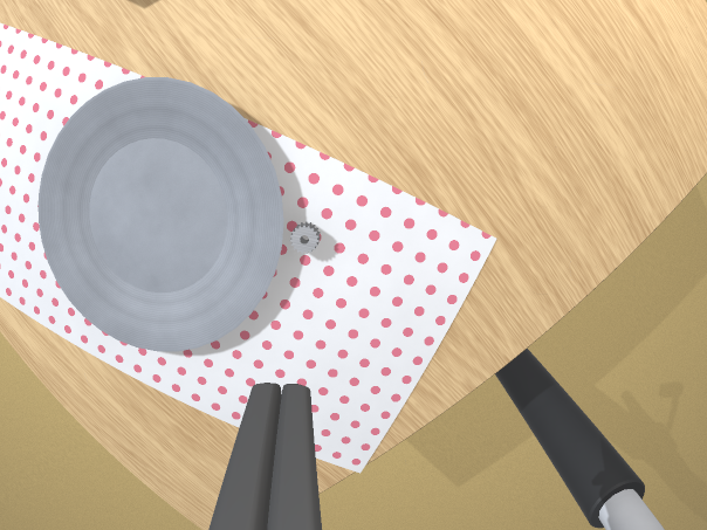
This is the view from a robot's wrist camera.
Should the end effector go left or right so it's aligned with the point at 84,236?
Left.
How much approach distance remains between the fingertips and the gear? (Unit: centimetres)
23.3 cm.
How much distance separates the camera from the plate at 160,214? (Unit: centimetres)
36.1 cm.
What's the forward offset of the point at 292,201 from the fingertips along the tool axis? (Unit: centimetres)
25.8 cm.
What's the camera depth reading for the point at 84,236? (Unit: centimetres)
36.1 cm.
What is the distance that the fingertips are from the point at 316,36? (Unit: centimetres)
31.4 cm.
